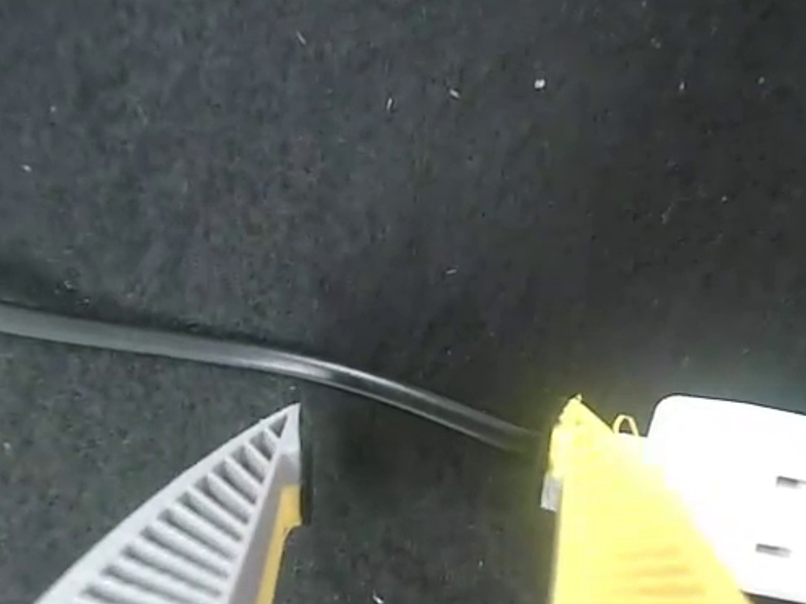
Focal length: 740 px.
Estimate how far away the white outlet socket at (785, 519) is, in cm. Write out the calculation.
Actual size ≈ 3.1 cm
Opposite edges: (771, 598), (804, 416)
Size in the image = sqrt((804 - 771)^2 + (598 - 416)^2) = 185 px
Distance = focal length * actual size / size in the image = 740 * 3.1 / 185 = 12.4 cm
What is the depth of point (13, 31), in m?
0.12
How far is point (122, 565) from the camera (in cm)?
8.9
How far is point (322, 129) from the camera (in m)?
0.13
